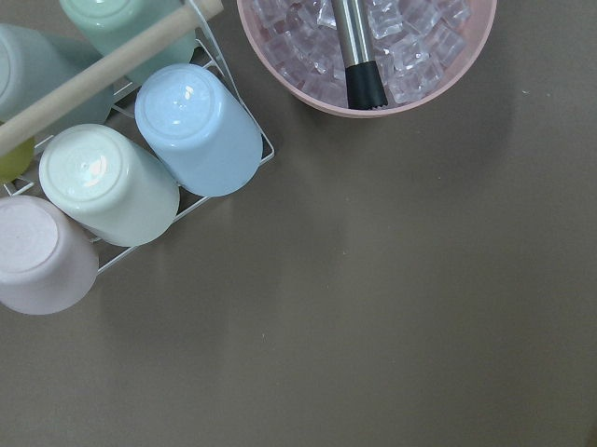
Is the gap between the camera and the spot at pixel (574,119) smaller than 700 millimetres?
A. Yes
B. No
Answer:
A
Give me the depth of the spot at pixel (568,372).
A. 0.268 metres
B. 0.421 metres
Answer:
B
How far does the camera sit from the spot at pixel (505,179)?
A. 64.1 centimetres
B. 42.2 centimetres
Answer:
B
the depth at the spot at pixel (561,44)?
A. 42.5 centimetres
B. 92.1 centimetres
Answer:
A
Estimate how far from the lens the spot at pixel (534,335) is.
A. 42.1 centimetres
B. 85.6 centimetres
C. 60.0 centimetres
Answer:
A
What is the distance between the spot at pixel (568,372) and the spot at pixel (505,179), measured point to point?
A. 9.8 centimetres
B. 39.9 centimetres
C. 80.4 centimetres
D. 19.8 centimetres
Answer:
D
